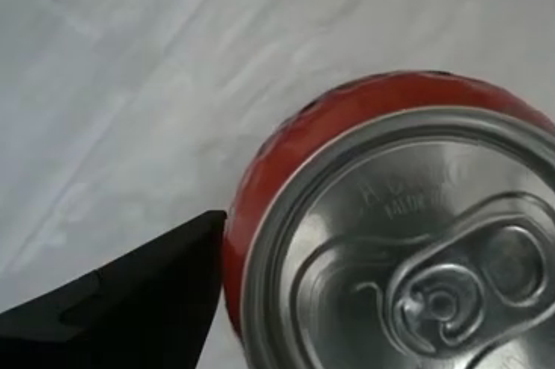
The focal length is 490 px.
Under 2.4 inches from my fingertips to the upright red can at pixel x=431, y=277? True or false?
true
